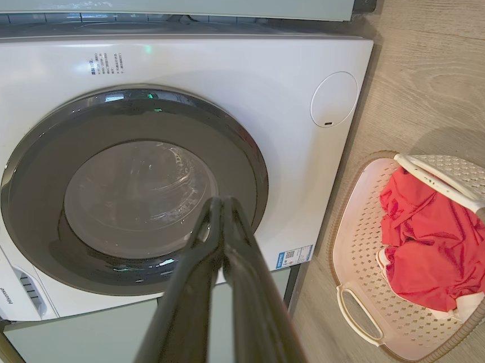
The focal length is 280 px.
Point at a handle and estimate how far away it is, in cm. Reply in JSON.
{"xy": [444, 183], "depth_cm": 29.4}
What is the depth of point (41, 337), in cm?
65.9
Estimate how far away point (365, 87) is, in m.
0.58
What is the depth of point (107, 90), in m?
0.39
